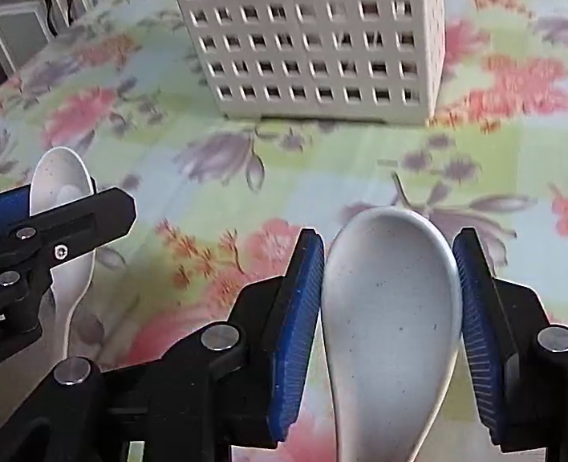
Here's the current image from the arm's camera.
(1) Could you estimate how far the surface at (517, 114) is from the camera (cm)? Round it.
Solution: 26
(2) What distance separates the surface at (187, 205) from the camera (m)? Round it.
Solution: 0.28
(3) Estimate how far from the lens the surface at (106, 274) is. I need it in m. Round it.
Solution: 0.26
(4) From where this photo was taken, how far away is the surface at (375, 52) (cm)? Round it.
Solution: 24
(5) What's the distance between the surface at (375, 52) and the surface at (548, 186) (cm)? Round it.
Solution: 11
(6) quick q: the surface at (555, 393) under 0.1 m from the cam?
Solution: yes
